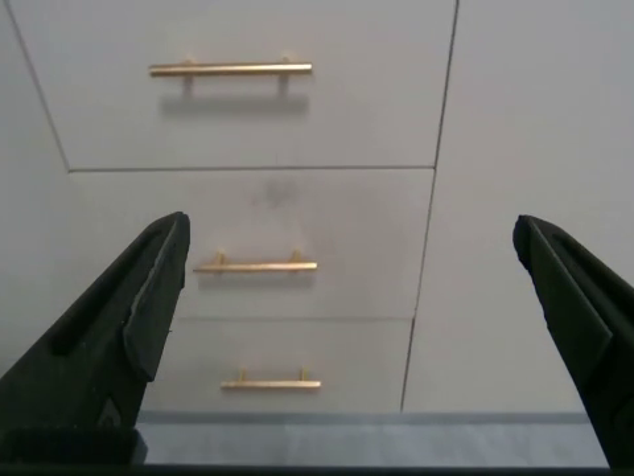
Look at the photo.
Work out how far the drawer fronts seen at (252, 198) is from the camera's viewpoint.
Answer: Approximately 506 millimeters.
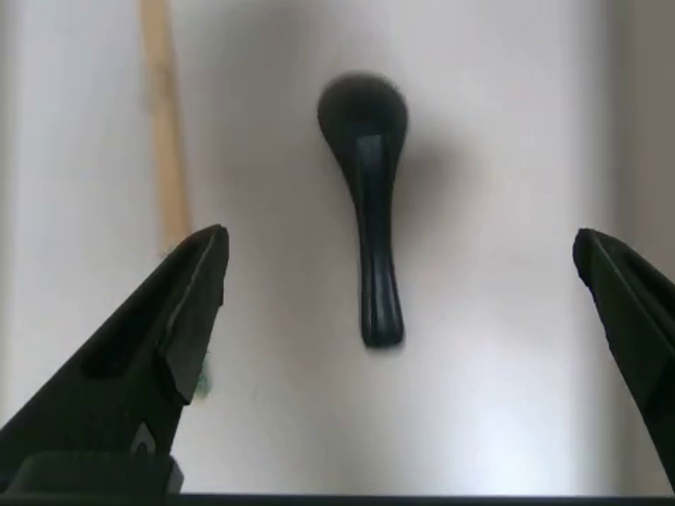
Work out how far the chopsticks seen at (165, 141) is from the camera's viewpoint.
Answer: Approximately 281 millimeters.
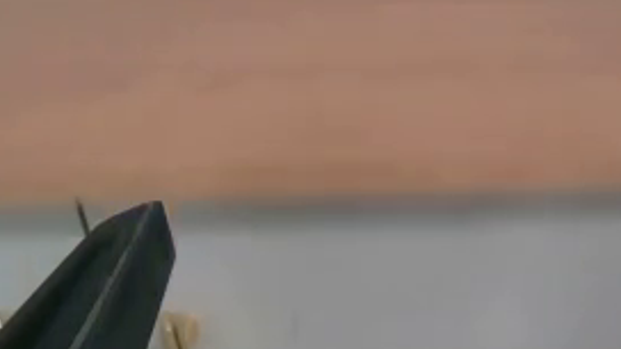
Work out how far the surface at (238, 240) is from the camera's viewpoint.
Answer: Approximately 332 millimeters.
